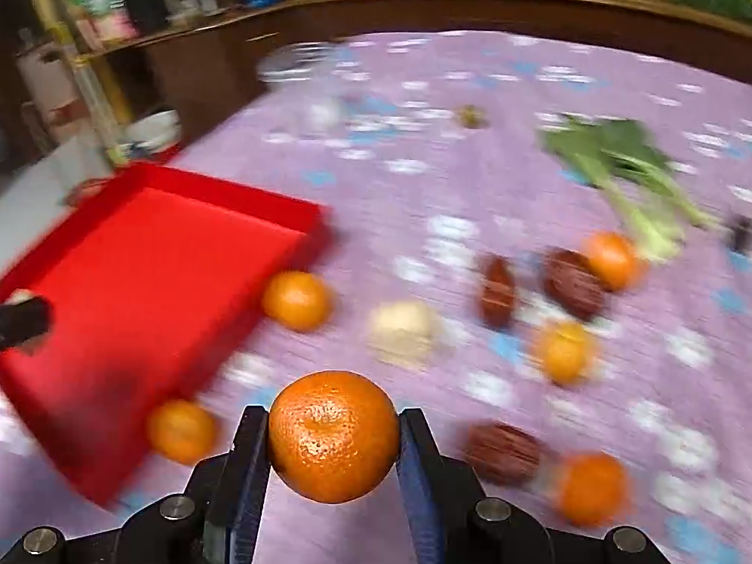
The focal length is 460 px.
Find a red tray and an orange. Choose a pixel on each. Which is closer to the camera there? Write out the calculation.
Red tray: pixel (153, 277), depth ≈ 34.2 cm
Orange: pixel (333, 427), depth ≈ 10.8 cm
Depths: 10.8 < 34.2
Closer to the camera: orange
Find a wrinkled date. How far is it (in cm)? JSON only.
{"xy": [572, 284], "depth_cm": 23.4}
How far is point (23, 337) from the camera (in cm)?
16.9
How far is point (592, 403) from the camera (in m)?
0.20
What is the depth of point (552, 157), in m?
0.35
